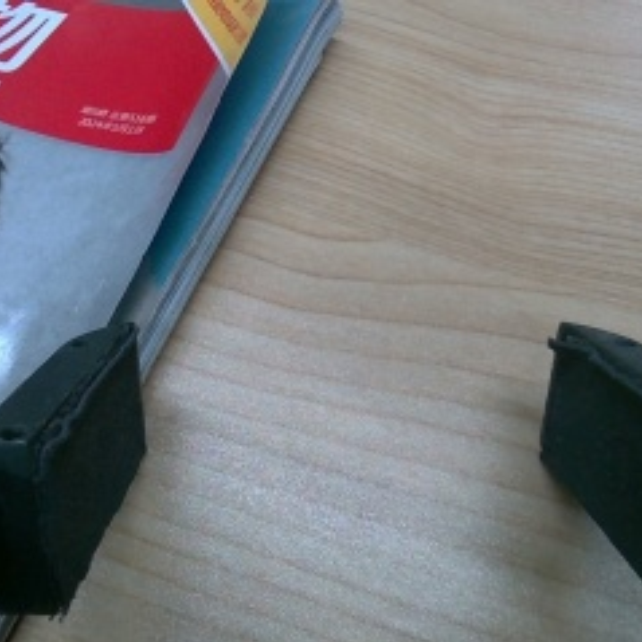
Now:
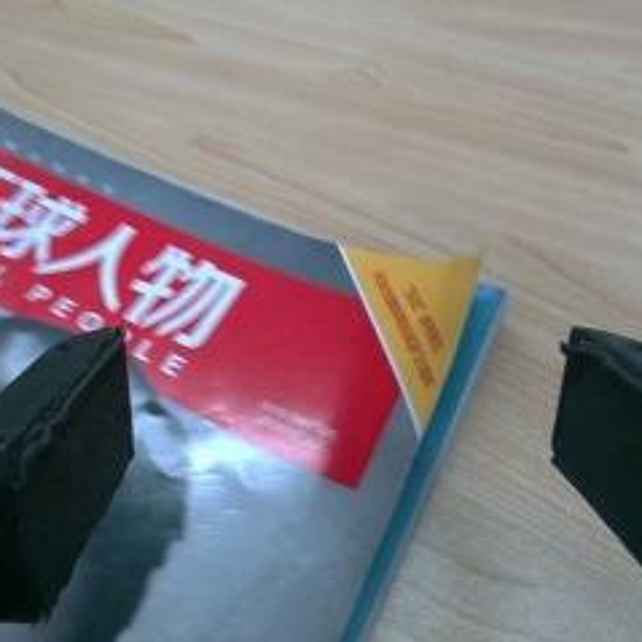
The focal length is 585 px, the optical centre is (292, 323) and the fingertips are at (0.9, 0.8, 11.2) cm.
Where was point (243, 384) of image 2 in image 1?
[62, 95]
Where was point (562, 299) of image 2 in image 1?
[402, 17]
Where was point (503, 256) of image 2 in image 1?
out of view
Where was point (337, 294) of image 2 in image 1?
[161, 11]
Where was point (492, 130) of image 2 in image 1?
out of view
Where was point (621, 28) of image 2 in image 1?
out of view
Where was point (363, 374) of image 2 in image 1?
[185, 66]
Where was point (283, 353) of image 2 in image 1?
[103, 64]
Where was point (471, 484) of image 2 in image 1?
[305, 167]
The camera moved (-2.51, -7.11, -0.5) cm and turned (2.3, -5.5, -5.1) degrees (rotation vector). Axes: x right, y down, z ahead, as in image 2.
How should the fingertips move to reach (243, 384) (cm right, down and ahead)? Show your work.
Match in image 1: (62, 95)
Lens distortion: small
Corrected for the turn = (62, 95) rotated by (-2.3, 5.5, 5.1) degrees = (146, 112)
Disparity in y = 112 − 384 = -272 px
Pixels from centre = 112 − 323 = -211 px
Depth = (focal length × move down − pixels from centre × move ahead) / disparity = (585 × (-7.11) − (-211) × (-0.5)) / (-272) = (-4159.35 − 105.5) / (-272) = -4264.85 / (-272) = 15.7 cm
Right of the camera = (x − centre x) × depth / focal length = (243 − 292) × 15.7 / 585 = -1.3 cm
Down from the camera = (y − centre y) × depth / focal length = (384 − 323) × 15.7 / 585 = 1.6 cm
Offset = (right, down, depth) − fingertips = (-1.3, 1.6, 15.7) − (0.9, 0.8, 11.2) = (-2.2, 0.8, 4.5) cm
Between the fingers? no
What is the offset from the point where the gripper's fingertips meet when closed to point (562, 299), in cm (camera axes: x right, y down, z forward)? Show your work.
Match in image 1: (402, 17)
Lens distortion: small
Corrected for the turn = (402, 17) rotated by (-2.3, 5.5, 5.1) degrees = (485, 53)
Disparity in y = 53 − 299 = -246 px
Pixels from centre = 53 − 323 = -270 px
Depth = (focal length × move down − pixels from centre × move ahead) / disparity = (585 × (-7.11) − (-270) × (-0.5)) / (-246) = (-4159.35 − 135) / (-246) = -4294.35 / (-246) = 17.5 cm
Right of the camera = (x − centre x) × depth / focal length = (562 − 292) × 17.5 / 585 = 8.1 cm
Down from the camera = (y − centre y) × depth / focal length = (299 − 323) × 17.5 / 585 = -0.7 cm
Offset = (right, down, depth) − fingertips = (8.1, -0.7, 17.5) − (0.9, 0.8, 11.2) = (7.2, -1.5, 6.3) cm
Between the fingers? no
